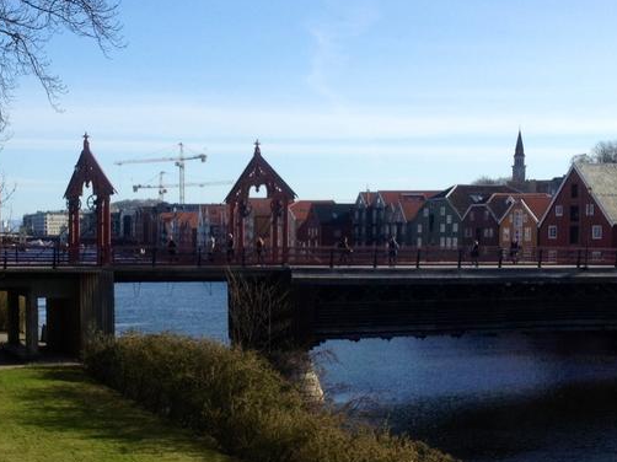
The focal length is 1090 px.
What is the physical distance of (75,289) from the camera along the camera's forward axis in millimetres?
38698

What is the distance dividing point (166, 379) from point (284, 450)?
6.31m

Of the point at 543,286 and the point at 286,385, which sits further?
the point at 543,286

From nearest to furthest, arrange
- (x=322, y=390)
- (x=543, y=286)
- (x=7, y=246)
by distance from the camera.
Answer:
(x=322, y=390), (x=7, y=246), (x=543, y=286)

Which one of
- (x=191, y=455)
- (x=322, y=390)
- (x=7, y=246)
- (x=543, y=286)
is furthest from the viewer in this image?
(x=543, y=286)

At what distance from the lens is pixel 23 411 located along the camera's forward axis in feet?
88.9

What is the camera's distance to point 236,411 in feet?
81.7

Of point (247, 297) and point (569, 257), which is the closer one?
point (247, 297)

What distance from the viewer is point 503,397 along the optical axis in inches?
1672

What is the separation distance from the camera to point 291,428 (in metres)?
22.8

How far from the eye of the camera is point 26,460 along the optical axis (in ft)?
70.6

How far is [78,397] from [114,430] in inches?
170

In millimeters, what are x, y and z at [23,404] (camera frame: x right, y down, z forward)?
(-7426, 4529, 27964)

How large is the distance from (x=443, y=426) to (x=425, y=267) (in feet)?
37.2

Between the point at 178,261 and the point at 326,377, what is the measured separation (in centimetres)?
736

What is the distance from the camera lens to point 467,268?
149 ft

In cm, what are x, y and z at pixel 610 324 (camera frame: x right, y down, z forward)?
(1328, 418, 4902)

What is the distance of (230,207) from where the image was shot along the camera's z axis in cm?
4752

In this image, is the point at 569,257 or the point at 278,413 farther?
the point at 569,257

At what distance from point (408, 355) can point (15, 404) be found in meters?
31.4

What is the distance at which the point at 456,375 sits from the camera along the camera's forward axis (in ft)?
160

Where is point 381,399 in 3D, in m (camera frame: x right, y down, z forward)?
(2.69, 6.23, 40.21)

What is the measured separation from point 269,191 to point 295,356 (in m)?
10.8
